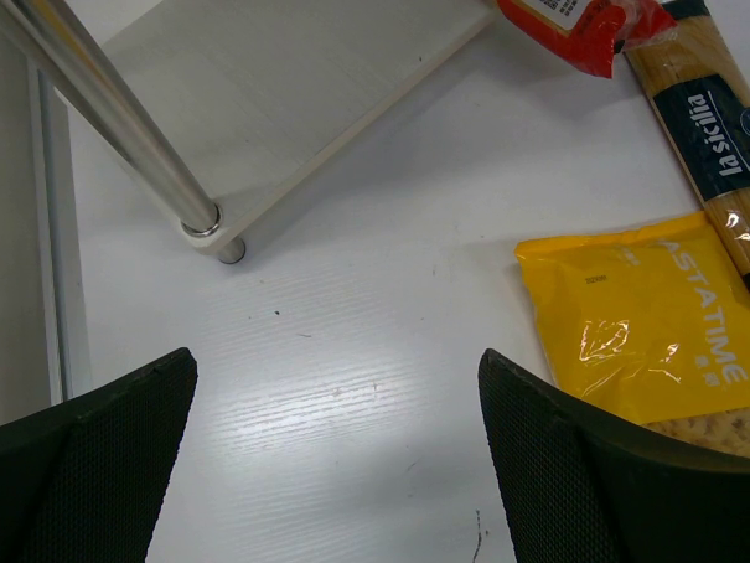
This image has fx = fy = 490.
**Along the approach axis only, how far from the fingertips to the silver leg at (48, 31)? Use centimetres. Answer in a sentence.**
The axial distance from the jaws to the silver leg at (48, 31) is 10.2 centimeters.

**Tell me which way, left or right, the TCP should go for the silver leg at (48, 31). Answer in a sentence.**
In the photo, the silver leg at (48, 31) is found to the left of the gripper.

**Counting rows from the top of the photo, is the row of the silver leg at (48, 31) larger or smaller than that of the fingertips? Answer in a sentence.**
The row number is smaller for the silver leg at (48, 31).

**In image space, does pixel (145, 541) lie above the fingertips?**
No.

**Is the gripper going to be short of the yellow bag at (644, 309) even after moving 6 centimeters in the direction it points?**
Yes

